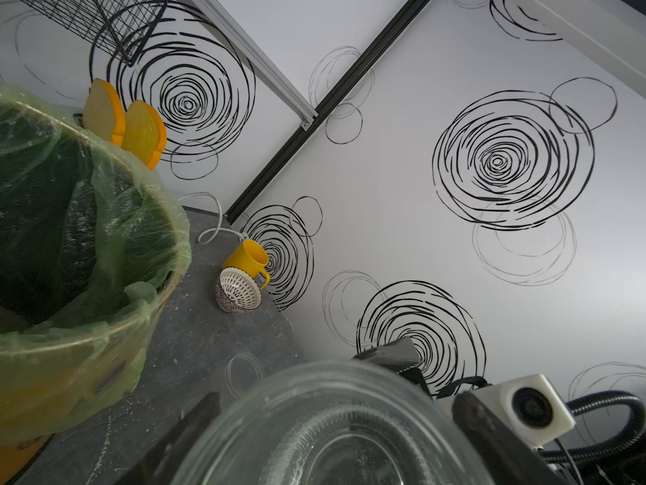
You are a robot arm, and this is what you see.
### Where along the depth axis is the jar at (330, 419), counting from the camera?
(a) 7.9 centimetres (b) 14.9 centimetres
(a)

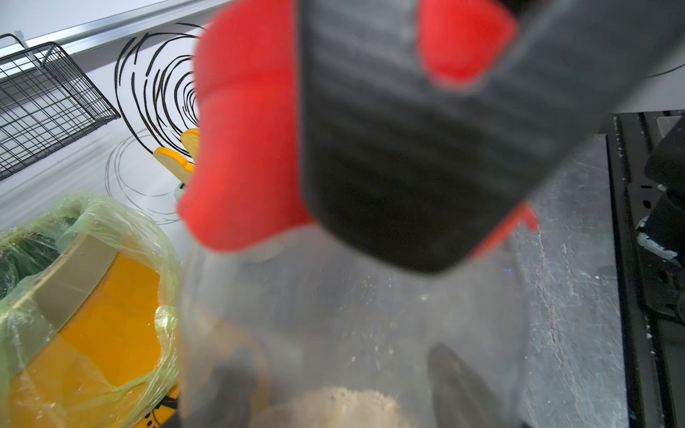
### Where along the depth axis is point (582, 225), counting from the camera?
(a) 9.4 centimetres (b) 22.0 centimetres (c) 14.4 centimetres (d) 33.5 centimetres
(d)

